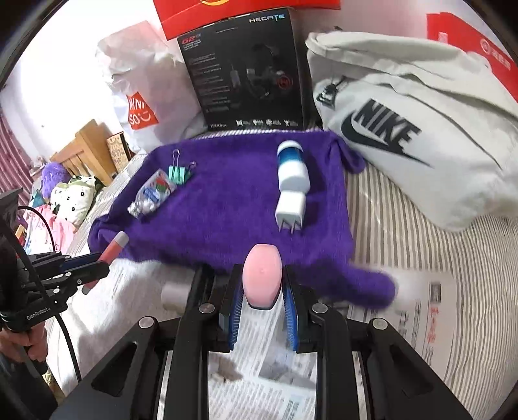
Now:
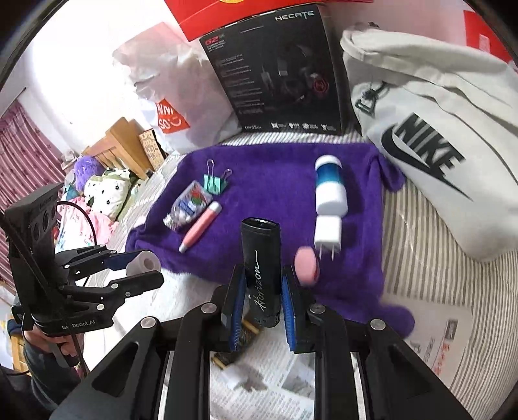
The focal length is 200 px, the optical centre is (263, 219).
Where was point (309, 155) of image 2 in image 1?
[272, 145]
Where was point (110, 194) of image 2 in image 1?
[76, 200]
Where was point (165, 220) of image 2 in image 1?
[129, 208]
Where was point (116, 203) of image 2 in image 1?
[80, 210]
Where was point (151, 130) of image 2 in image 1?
[119, 133]
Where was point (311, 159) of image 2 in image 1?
[273, 147]
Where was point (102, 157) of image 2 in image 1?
[69, 163]
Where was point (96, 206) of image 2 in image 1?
[61, 214]
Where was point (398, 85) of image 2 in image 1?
[357, 78]
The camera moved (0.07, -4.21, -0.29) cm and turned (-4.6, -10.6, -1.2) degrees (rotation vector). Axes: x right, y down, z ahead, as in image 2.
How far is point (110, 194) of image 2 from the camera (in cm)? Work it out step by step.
Same point in image 1: (76, 200)
Lens distortion: too large to triangulate
Estimated depth ≈ 89.5 cm
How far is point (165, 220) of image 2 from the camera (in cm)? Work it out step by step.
Same point in image 1: (129, 208)
Lens distortion: too large to triangulate
Estimated depth ≈ 27.6 cm
